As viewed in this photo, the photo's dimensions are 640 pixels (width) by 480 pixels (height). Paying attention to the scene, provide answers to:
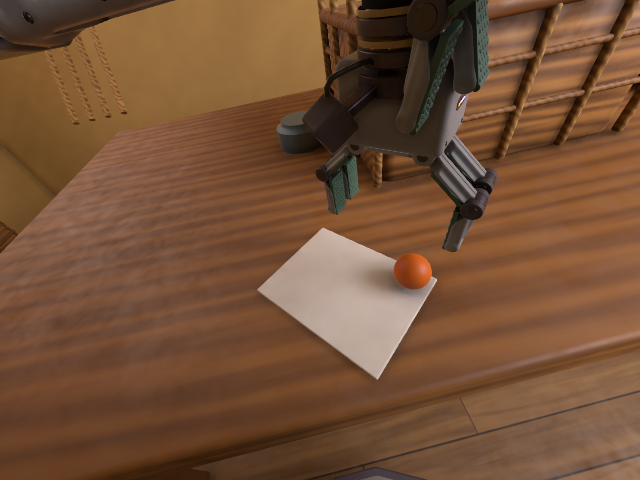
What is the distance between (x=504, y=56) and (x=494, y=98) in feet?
0.179

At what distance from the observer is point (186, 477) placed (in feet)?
2.337

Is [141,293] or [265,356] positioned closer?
[265,356]

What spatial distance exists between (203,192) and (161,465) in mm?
443

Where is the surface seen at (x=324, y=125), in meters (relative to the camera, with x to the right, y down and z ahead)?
(0.003, -0.067, 0.151)

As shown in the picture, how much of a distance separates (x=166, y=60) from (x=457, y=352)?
179.2 centimetres

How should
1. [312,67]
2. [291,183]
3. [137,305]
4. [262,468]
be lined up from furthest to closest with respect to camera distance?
[312,67] → [262,468] → [291,183] → [137,305]

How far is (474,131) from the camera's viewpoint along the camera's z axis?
1.405ft

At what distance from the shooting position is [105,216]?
53.0 cm

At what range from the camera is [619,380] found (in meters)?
0.847

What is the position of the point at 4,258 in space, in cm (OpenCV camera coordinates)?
(-58.1, 3.4, 47.7)

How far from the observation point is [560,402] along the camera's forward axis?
0.829m

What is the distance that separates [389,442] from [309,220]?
81.5 centimetres

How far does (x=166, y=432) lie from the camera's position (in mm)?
242

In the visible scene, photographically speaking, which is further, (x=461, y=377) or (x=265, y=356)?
(x=265, y=356)

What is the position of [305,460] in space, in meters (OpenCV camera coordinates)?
(-0.046, 0.697, 0.820)

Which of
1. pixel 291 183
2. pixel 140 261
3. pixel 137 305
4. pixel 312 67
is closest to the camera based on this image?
pixel 137 305

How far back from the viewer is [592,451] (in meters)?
0.742

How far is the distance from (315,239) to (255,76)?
1.481 m

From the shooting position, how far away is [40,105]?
139.0cm

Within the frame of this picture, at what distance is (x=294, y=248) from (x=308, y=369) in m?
0.174

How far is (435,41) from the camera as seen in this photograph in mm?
114
